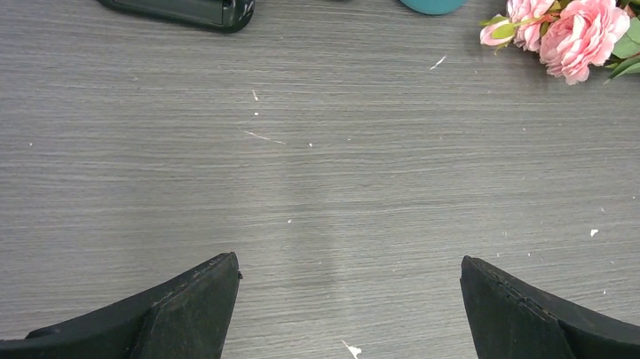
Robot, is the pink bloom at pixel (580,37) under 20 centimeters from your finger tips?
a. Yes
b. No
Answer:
b. No
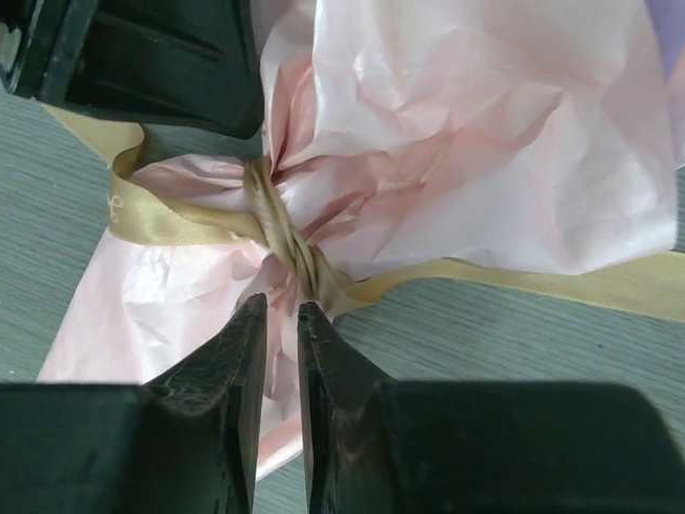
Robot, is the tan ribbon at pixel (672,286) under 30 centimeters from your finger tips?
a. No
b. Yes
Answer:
b. Yes
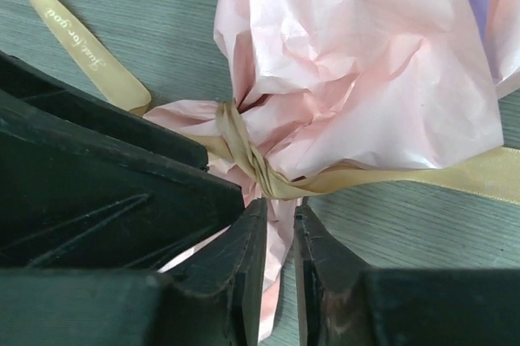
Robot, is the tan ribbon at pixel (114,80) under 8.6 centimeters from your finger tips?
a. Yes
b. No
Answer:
b. No
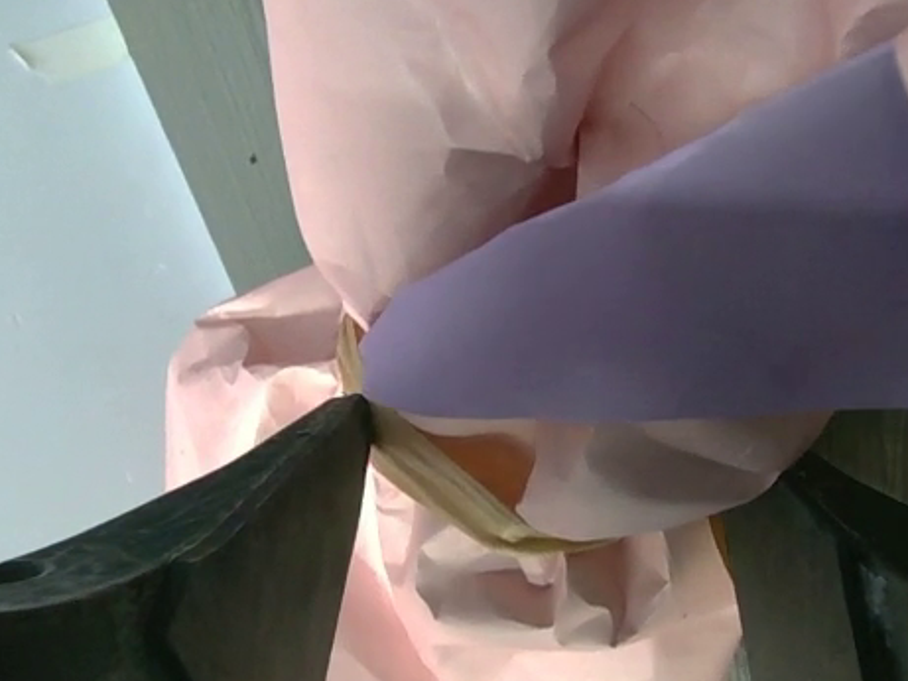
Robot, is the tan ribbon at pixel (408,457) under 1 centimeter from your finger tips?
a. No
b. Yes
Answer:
a. No
